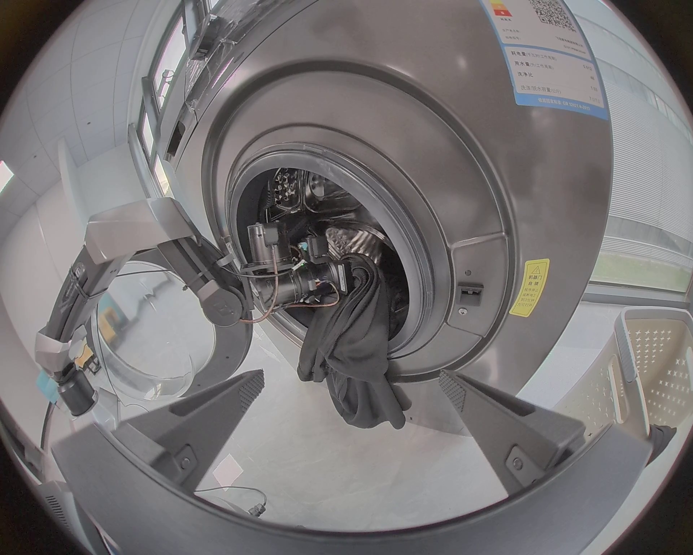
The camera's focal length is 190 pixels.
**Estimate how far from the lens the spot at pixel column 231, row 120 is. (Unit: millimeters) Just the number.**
149

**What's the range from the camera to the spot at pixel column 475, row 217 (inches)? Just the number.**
4.3

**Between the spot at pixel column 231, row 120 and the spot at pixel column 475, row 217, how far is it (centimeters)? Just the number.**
25.7

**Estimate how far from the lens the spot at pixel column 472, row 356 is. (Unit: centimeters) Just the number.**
17.4

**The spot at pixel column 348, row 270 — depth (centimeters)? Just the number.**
27.1

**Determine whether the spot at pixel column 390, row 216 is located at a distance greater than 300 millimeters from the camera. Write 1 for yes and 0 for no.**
0

